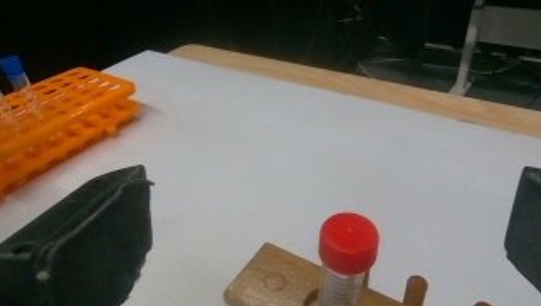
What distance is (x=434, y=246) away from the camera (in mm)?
272

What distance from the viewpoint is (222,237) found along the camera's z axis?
11.91 inches

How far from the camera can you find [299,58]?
65.90 inches

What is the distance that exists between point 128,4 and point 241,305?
1.40m

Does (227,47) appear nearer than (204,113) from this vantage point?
No

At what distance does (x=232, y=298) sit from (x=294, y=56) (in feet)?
5.26

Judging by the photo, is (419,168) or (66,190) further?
(66,190)

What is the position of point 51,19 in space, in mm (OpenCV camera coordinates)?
(-640, -392, 1106)

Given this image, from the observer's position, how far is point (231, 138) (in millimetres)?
422

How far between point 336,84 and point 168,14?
1.17m

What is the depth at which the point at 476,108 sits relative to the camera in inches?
18.01

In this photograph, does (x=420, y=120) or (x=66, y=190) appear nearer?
(x=66, y=190)

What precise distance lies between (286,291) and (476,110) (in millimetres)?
405

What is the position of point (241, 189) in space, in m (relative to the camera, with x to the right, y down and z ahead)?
(-0.027, 0.034, 0.349)

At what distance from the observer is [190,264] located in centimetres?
28.4

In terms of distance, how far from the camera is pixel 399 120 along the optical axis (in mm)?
416

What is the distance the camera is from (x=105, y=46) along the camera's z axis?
4.215 ft

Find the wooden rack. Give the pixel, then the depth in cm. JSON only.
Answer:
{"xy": [288, 295], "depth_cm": 15.9}
